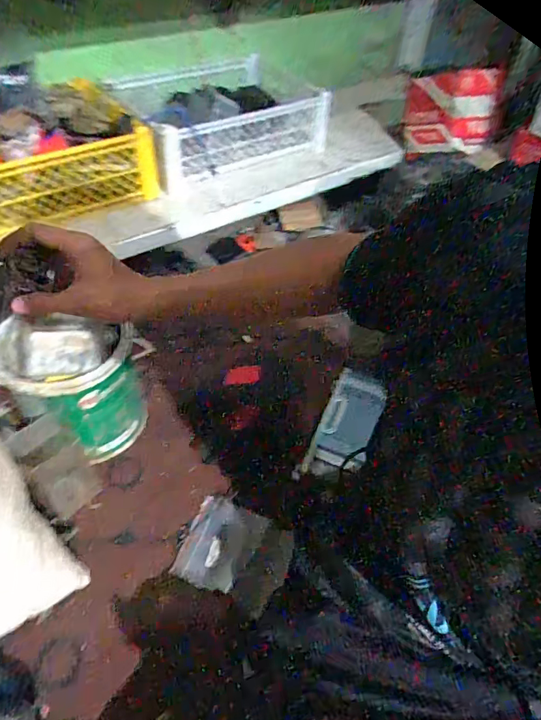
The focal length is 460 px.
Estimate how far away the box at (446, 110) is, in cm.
104.4
